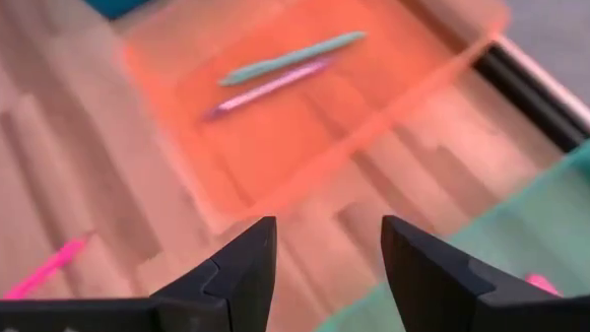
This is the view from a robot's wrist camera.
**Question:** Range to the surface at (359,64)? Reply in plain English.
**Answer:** Judging by eye, the surface at (359,64) is 31.4 centimetres from the camera.

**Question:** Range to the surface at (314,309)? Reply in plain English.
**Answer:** Judging by eye, the surface at (314,309) is 25.7 centimetres from the camera.

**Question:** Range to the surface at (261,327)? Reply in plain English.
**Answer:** Judging by eye, the surface at (261,327) is 8.3 centimetres from the camera.

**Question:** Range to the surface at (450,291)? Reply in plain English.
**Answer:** Judging by eye, the surface at (450,291) is 6.5 centimetres from the camera.

